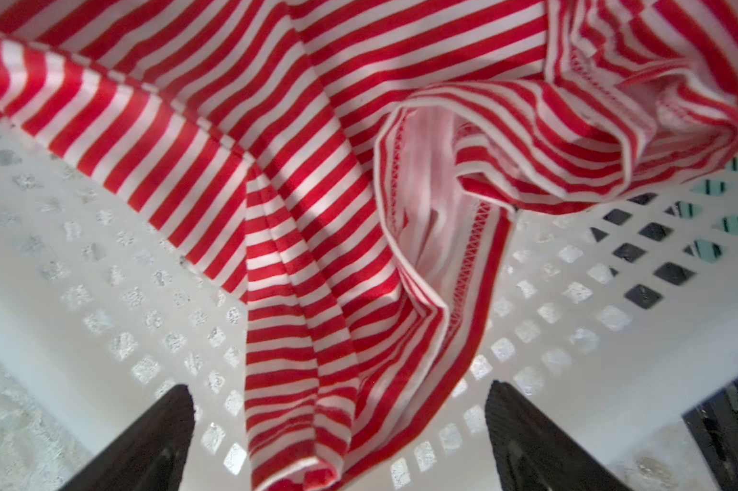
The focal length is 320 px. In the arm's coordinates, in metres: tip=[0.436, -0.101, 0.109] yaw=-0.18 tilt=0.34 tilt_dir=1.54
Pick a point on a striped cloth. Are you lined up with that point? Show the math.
Striped cloth: at (327, 100)
Where the gripper would land: (335, 350)
Offset right in the image ~ -0.004 m
Offset up in the image ~ 0.089 m
Image right, in the arm's axes = (cos(yaw), sin(yaw)) = (cos(-0.18), sin(-0.18)) = (0.984, -0.179)
Image up, in the arm's axes = (-sin(yaw), cos(yaw)) = (0.179, 0.984)
Move = offset right * image right + offset up * image up = -0.004 * (0.984, -0.179) + 0.089 * (0.179, 0.984) = (0.012, 0.088) m
Goal = tip + move = (0.436, -0.101) + (0.012, 0.088) = (0.448, -0.013) m
Length of the move = sqrt(0.012**2 + 0.088**2) = 0.089 m
Lined up (within 0.02 m)? 0.089 >= 0.02, so no
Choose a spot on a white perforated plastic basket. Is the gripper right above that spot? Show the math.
White perforated plastic basket: at (62, 281)
Where the gripper would land: (335, 350)
Offset right in the image ~ -0.089 m
Offset up in the image ~ 0.030 m
Image right, in the arm's axes = (cos(yaw), sin(yaw)) = (cos(-0.18), sin(-0.18)) = (0.984, -0.179)
Image up, in the arm's axes = (-sin(yaw), cos(yaw)) = (0.179, 0.984)
Move = offset right * image right + offset up * image up = -0.089 * (0.984, -0.179) + 0.030 * (0.179, 0.984) = (-0.082, 0.045) m
Goal = tip + move = (0.436, -0.101) + (-0.082, 0.045) = (0.354, -0.056) m
Length of the move = sqrt((-0.082)**2 + 0.045**2) = 0.094 m
Lined up (within 0.02 m)? 0.094 >= 0.02, so no
